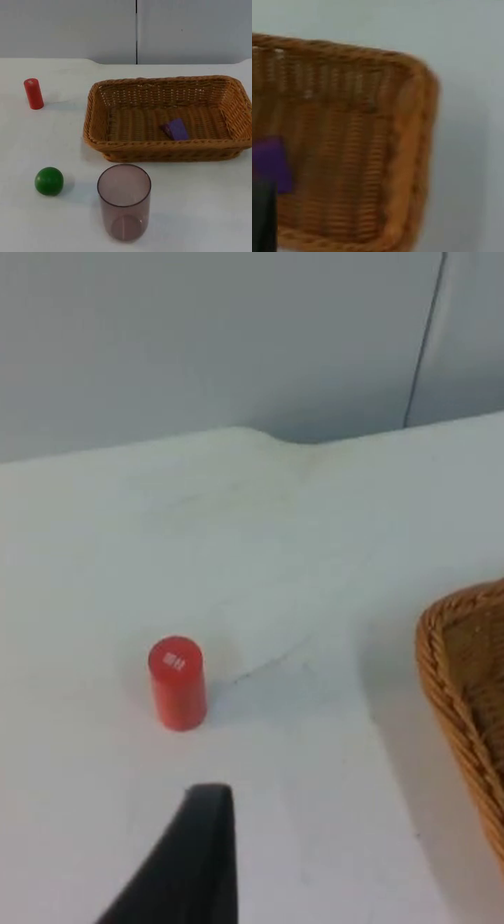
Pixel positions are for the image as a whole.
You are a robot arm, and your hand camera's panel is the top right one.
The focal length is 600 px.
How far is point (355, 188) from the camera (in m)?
0.53
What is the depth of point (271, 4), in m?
0.70
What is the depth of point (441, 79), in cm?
60.5
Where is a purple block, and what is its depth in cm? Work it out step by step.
Location: (271, 161)
Edges: (253, 171), (287, 162)
Span in pixels = √((287 - 253)² + (171 - 162)²) = 35 px
Actual span ≈ 3.1 cm
Distance = focal length · actual span / span in pixels = 600 · 3.1 / 35 = 53.1 cm
